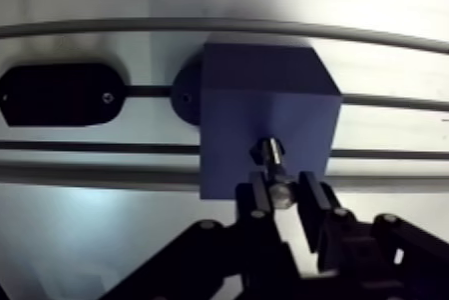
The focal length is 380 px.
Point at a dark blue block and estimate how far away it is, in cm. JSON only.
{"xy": [271, 97], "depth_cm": 19.4}
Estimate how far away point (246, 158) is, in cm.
21.5
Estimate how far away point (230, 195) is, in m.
0.230
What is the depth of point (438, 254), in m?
0.107
